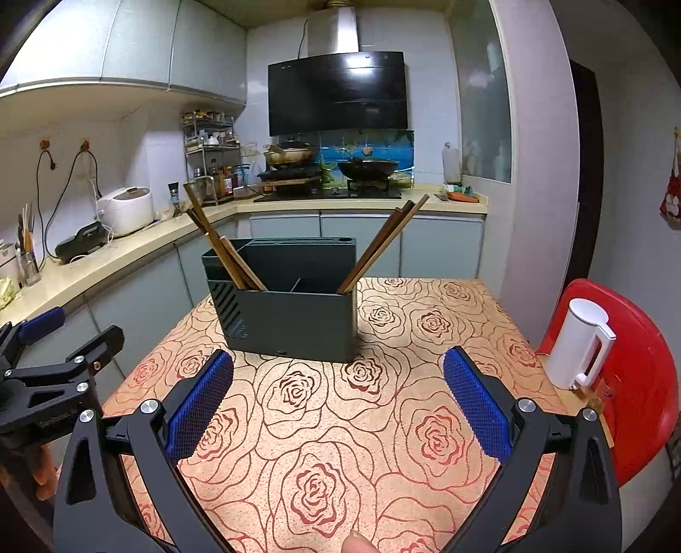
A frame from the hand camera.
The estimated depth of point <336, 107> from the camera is 130.4 centimetres.
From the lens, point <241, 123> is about 152.5 centimetres away.
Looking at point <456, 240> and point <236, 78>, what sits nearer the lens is point <456, 240>.
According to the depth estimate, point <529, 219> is 72.7 centimetres from the camera.
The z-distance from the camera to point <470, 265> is 111.8 centimetres.
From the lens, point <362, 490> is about 18.8 centimetres away.
